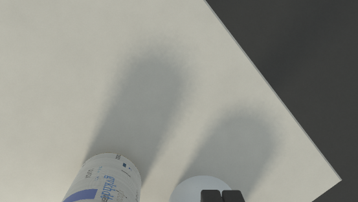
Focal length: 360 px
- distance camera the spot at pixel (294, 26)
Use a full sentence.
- From the lens, the spot at pixel (294, 26) is about 118 cm away.
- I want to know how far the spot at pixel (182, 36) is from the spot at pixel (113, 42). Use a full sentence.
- A string stretched from the spot at pixel (182, 36) to the spot at pixel (113, 42) would measure 7 cm.
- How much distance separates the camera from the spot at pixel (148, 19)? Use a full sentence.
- In this image, the depth of the spot at pixel (148, 19) is roughly 35 cm.
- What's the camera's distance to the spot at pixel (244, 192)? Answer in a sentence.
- The camera's distance to the spot at pixel (244, 192) comes out to 38 cm.
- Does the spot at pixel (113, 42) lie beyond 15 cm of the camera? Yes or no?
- yes
